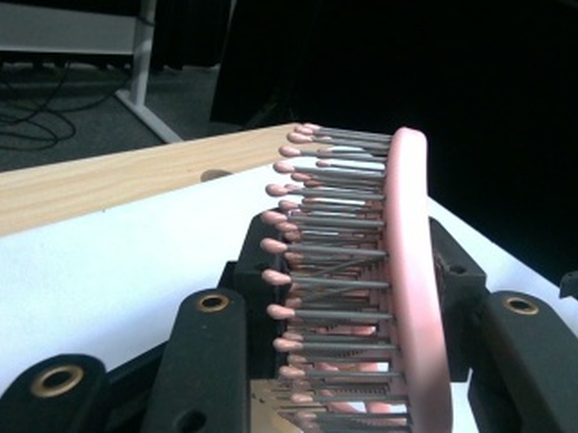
**Question:** How distant is the spot at pixel [205, 62] from the brush at [412, 271], in m? Digits only.
**Answer:** 2.50

**Question:** I'm checking: the spot at pixel [186, 226] further than 0.8m from the camera?
**Answer:** No

**Question:** Give me the range from the camera to the brush at [412, 271]. (in m) Digits only.
**Answer:** 0.07

**Question:** Is the spot at pixel [214, 296] less than 0.039m out from the lens?
**Answer:** No

**Question:** Between the spot at pixel [141, 98] and the spot at pixel [499, 399], what's the distance, in m? Digits only.
**Answer:** 1.89

**Question:** distance camera the spot at pixel [127, 213]
(in m) Digits only.
**Answer:** 0.34

**Question:** Determine whether the spot at pixel [205, 62] is located at a distance greater than 1.2m from the camera.
**Answer:** Yes

